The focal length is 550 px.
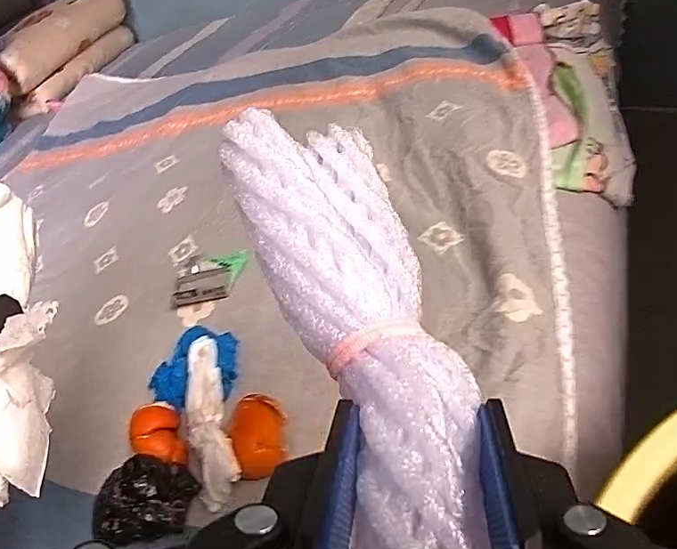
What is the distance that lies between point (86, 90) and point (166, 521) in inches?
45.07

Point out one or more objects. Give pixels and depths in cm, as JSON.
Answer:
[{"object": "small wrapper", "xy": [208, 276], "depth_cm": 53.0}, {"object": "bedspread", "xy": [462, 162], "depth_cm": 54.4}, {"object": "black crumpled bag", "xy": [142, 494], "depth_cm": 33.5}]

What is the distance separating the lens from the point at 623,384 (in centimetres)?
39.9

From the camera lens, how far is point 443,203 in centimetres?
53.9

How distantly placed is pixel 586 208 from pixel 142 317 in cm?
48.1

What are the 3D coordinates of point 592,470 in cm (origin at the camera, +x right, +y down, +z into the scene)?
(16.6, 13.2, 32.0)

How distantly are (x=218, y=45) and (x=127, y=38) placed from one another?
0.785 meters

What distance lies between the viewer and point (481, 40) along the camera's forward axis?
745 millimetres

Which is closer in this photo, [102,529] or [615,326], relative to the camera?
[102,529]

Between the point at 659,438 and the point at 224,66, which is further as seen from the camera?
the point at 224,66

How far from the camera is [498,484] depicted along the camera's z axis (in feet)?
0.298

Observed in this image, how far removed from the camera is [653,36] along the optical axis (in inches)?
52.09

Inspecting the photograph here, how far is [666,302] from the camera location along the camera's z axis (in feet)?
3.112

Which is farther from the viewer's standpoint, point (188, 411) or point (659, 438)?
point (188, 411)

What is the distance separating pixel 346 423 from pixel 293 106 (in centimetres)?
76.4

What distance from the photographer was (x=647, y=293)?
983 mm

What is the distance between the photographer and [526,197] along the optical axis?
49.8cm

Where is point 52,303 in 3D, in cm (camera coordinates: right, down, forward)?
(-38.3, 3.8, 65.6)
